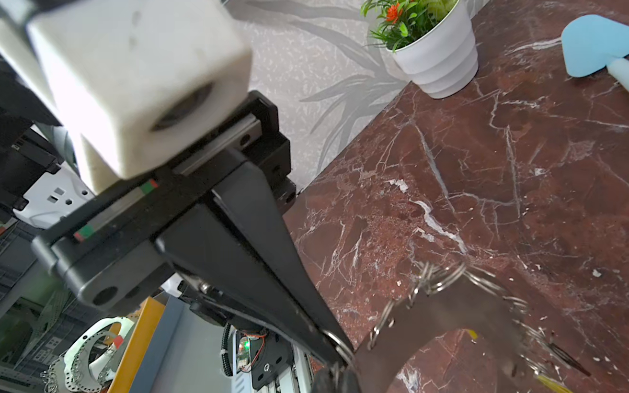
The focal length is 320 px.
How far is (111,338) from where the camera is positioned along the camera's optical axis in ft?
2.495

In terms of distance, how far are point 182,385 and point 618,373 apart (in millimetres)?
606

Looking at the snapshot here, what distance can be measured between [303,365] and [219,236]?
354 mm

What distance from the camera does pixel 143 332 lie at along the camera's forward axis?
0.671 m

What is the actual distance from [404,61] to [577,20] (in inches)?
8.77

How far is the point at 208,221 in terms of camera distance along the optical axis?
12.0cm

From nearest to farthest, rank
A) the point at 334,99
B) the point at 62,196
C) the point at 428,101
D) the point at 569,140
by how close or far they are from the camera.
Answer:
1. the point at 569,140
2. the point at 62,196
3. the point at 428,101
4. the point at 334,99

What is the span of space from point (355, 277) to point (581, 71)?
0.367m

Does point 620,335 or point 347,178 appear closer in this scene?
point 620,335

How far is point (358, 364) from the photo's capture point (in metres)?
0.127

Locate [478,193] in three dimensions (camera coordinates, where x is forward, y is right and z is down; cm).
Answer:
(38.4, 20.1, -0.3)

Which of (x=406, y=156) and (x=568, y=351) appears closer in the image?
(x=568, y=351)

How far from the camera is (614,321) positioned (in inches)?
9.11

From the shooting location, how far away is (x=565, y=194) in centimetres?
31.1

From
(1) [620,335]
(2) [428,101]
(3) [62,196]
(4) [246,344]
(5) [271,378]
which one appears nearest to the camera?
(1) [620,335]

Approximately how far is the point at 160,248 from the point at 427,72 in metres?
0.496

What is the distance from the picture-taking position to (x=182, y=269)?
128 mm

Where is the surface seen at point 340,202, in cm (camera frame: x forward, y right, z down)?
(57.7, 4.8, 1.1)

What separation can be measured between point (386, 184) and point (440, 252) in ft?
0.554

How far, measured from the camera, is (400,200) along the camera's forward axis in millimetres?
472

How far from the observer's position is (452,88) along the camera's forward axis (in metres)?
0.523

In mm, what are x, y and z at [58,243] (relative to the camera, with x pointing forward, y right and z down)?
(110, -84, 15)

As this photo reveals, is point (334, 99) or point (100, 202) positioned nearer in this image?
point (100, 202)
